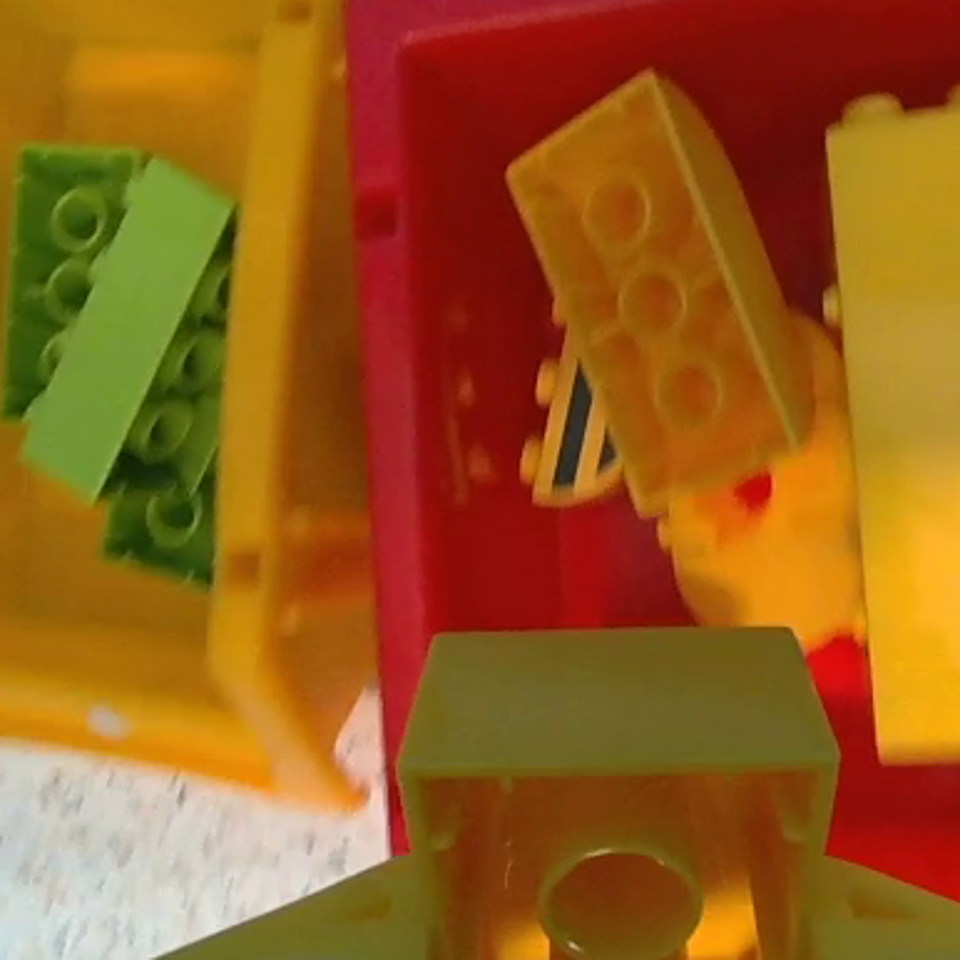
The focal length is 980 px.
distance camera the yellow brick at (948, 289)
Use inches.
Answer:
Roughly 5.6 inches from the viewpoint.
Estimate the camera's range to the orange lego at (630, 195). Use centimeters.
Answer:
The orange lego at (630, 195) sits about 15.8 centimeters away.
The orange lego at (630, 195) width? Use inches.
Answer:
1.4 inches wide.
